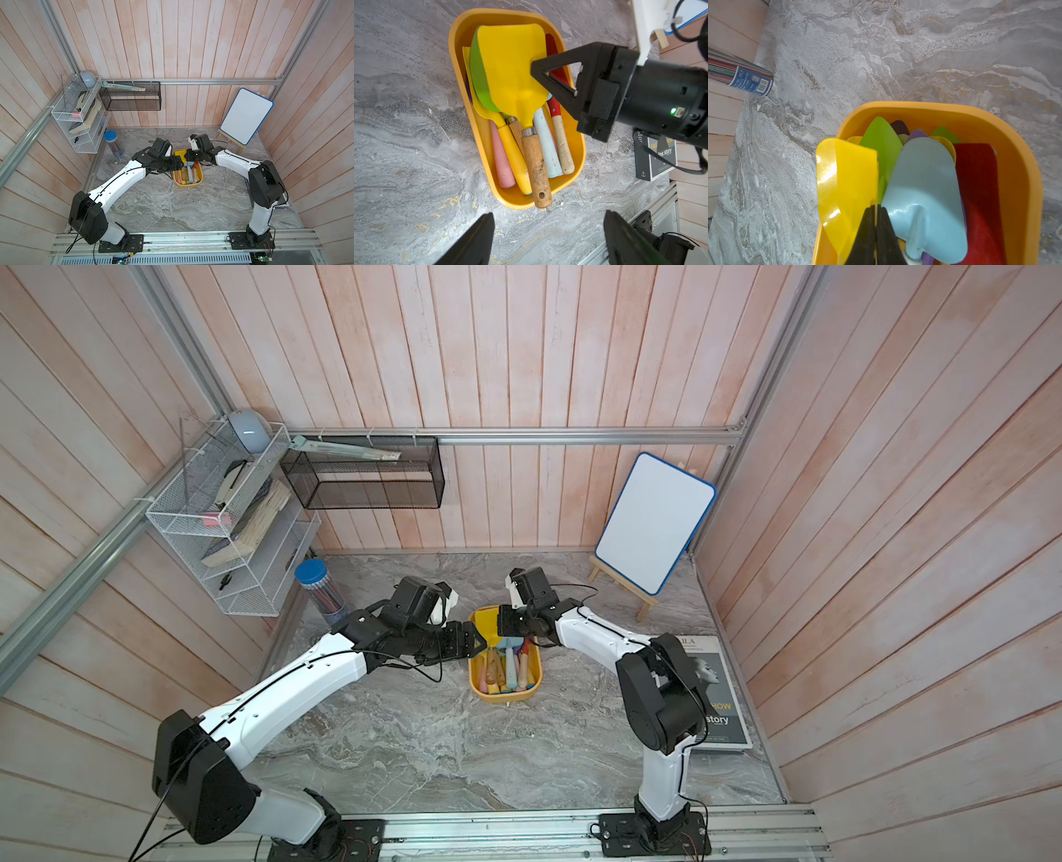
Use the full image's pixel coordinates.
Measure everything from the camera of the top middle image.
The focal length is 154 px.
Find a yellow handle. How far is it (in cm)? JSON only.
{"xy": [514, 154], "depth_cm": 21.6}
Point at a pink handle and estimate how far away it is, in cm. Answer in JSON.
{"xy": [501, 162], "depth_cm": 22.1}
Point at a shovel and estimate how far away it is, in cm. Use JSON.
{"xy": [523, 105], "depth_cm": 16.2}
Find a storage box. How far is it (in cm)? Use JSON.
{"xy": [510, 201], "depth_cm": 20.1}
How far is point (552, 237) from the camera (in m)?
0.31
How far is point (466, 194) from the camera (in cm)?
22.9
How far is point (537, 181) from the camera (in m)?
0.16
